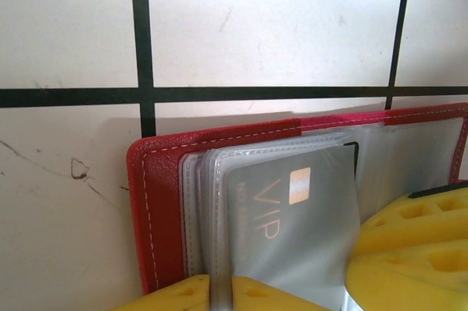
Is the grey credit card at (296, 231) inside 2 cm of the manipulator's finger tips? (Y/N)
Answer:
N
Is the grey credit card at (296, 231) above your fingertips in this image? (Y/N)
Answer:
Y
